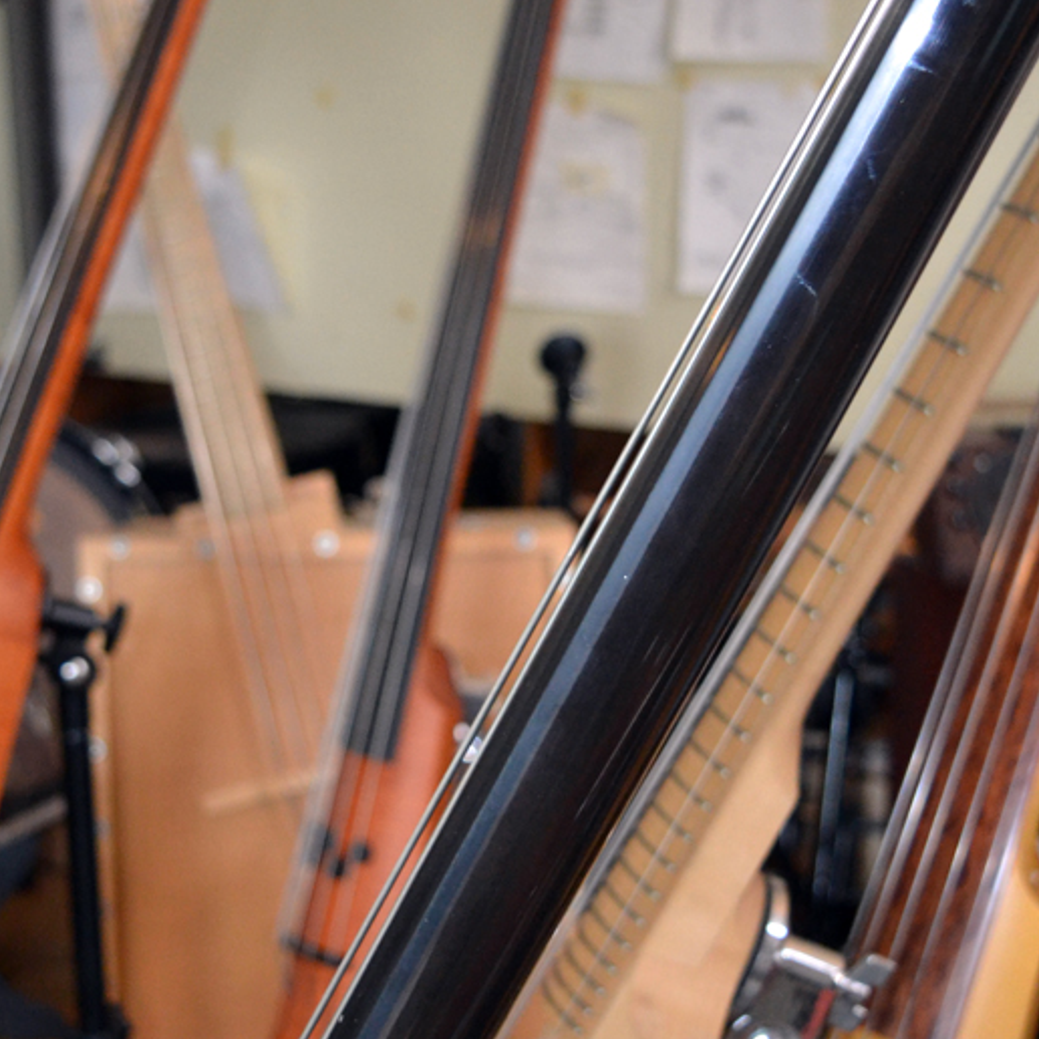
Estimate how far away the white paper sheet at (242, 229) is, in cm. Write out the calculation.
Edges: (203, 147), (262, 311)
Actual span ≈ 26.0 cm
Span in the image = √((262 - 203)² + (311 - 147)²) = 174 px
Focal length ≈ 1830 px
Depth = focal length × actual span / span in the image = 1830 × 26.0 / 174 = 273.4 cm
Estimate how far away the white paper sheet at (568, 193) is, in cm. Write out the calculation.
Edges: (566, 104), (566, 309)
Actual span ≈ 27.3 cm
Span in the image = 309 - 104 = 205 px
Depth = focal length × actual span / span in the image = 1830 × 27.3 / 205 = 243.7 cm
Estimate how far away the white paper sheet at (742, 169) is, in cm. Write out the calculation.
Edges: (715, 76), (704, 293)
Actual span ≈ 27.6 cm
Span in the image = √((715 - 704)² + (293 - 76)²) = 217 px
Depth = focal length × actual span / span in the image = 1830 × 27.6 / 217 = 232.8 cm
